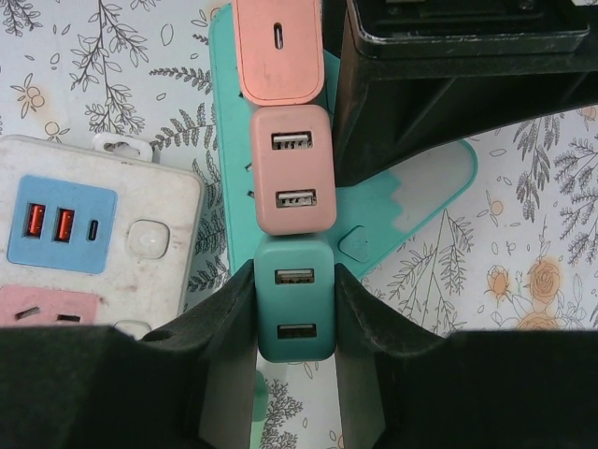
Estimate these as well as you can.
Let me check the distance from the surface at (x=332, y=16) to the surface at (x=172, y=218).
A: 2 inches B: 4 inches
B
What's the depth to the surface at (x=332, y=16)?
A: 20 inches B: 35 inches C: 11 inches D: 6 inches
D
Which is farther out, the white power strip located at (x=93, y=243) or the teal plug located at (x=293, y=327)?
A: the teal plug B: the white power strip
B
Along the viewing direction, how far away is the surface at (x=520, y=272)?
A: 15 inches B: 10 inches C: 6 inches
B
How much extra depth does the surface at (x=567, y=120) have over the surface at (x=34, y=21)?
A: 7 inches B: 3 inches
B
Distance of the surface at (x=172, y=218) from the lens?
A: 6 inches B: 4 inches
A
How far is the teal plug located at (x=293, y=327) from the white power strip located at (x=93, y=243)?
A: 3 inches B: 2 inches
A
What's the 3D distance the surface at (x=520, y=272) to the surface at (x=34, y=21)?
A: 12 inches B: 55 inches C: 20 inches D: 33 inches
A
